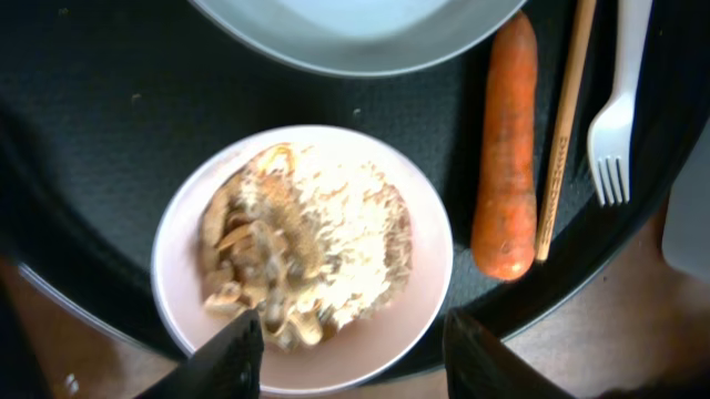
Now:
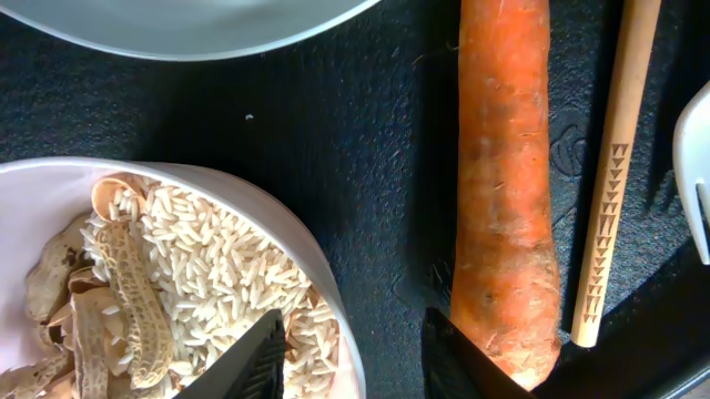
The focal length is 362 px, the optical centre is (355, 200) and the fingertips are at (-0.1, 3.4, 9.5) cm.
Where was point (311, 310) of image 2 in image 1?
[399, 233]
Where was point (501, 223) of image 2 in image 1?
[511, 177]
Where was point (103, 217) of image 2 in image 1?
[259, 173]
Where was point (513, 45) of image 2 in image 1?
[521, 82]
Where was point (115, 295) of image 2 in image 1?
[277, 224]
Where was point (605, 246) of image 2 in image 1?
[554, 196]
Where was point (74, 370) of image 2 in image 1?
[246, 274]
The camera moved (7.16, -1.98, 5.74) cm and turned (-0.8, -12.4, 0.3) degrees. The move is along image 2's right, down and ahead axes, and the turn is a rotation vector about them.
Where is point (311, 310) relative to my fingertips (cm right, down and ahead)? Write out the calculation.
Same point in image 1: (399, 233)
Lens distortion: small
With the camera's turn undone = (399, 233) rotated by (0.8, 12.4, -0.3) degrees = (482, 229)
Disparity in x = 482 - 311 = 171 px
Pixels from centre = 482 - 355 = 127 px
Depth = (focal length × move right - pixels from centre × move ahead) / disparity = (362 × 7.16 - 127 × 5.74) / 171 = (2591.92 - 728.98) / 171 = 1862.94 / 171 = 10.9 cm
Right of the camera = (x - centre x) × depth / focal length = (311 - 355) × 10.9 / 362 = -1.3 cm
Down from the camera = (y - centre y) × depth / focal length = (310 - 200) × 10.9 / 362 = 3.3 cm
From the fingertips = (right, down, depth) - fingertips = (-1.3, 3.3, 10.9) - (-0.1, 3.4, 9.5) = (-1.2, -0.1, 1.4) cm
Is that point where the fingertips would close? maybe
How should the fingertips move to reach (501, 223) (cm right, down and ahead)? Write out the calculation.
Same point in image 1: (511, 177)
Lens distortion: small
With the camera's turn undone = (511, 177) rotated by (0.8, 12.4, -0.3) degrees = (615, 167)
Disparity in x = 615 - 501 = 114 px
Pixels from centre = 615 - 355 = 260 px
Depth = (focal length × move right - pixels from centre × move ahead) / disparity = (362 × 7.16 - 260 × 5.74) / 114 = (2591.92 - 1492.4) / 114 = 1099.52 / 114 = 9.6 cm
Right of the camera = (x - centre x) × depth / focal length = (501 - 355) × 9.6 / 362 = 3.9 cm
Down from the camera = (y - centre y) × depth / focal length = (223 - 200) × 9.6 / 362 = 0.6 cm
From the fingertips = (right, down, depth) - fingertips = (3.9, 0.6, 9.6) - (-0.1, 3.4, 9.5) = (4.0, -2.8, 0.1) cm
Is that point where the fingertips would close? no
